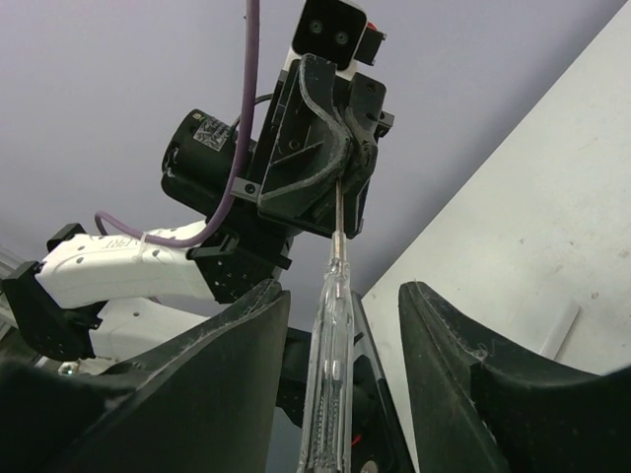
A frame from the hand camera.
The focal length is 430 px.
Q: How far is the screwdriver at (326,421) from my fingertips?
A: 6.2 centimeters.
